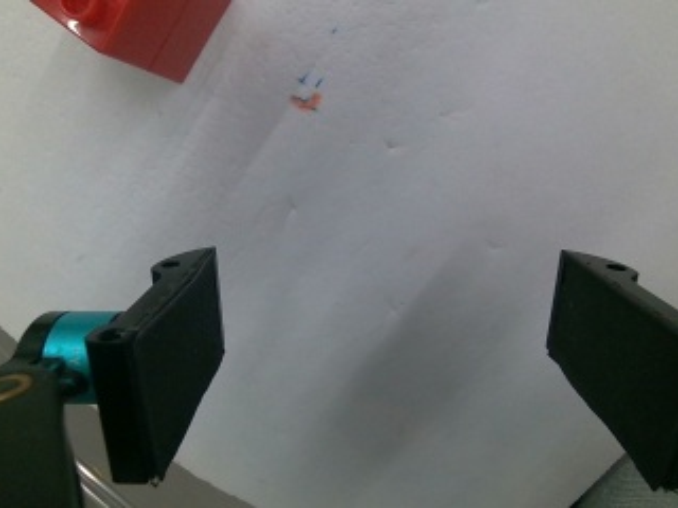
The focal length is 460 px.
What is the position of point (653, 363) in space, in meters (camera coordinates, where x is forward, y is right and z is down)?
(0.071, 0.049, 0.017)

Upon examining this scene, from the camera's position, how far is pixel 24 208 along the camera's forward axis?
0.156 metres

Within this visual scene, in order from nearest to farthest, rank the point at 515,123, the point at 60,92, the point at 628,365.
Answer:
the point at 628,365 → the point at 515,123 → the point at 60,92

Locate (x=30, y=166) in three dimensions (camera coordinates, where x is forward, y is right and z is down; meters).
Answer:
(0.153, -0.103, -0.029)

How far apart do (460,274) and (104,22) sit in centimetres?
11.0

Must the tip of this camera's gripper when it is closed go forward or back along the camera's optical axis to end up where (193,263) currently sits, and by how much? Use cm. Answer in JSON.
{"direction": "back", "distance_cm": 2.1}

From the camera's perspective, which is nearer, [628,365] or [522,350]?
[628,365]

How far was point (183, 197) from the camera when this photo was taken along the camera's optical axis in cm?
14.6

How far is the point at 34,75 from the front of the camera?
0.148m

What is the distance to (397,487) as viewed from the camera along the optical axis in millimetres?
149

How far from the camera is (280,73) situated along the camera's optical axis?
13.5 cm

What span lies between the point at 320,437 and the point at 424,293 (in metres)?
0.059

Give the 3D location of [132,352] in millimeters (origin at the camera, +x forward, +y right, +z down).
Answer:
(65, -29, 14)

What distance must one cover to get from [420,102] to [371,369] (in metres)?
0.081

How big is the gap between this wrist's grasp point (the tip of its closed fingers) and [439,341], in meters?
0.038

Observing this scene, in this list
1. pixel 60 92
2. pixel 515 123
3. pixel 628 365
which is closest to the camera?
pixel 628 365

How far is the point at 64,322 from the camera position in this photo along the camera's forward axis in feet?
0.260

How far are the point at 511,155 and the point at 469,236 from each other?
0.025m

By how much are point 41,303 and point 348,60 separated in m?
0.132

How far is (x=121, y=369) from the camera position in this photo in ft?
0.215

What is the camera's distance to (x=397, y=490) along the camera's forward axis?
14.9 centimetres

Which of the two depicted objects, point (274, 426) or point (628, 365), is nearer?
point (628, 365)

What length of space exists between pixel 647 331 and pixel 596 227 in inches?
2.47

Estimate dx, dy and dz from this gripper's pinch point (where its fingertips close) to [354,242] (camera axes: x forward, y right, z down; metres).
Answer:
(0.025, -0.005, -0.011)

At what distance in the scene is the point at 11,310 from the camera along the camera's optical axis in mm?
163

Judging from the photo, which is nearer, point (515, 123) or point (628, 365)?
point (628, 365)

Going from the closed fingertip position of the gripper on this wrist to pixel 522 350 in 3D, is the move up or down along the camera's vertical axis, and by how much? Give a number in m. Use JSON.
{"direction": "down", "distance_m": 0.021}
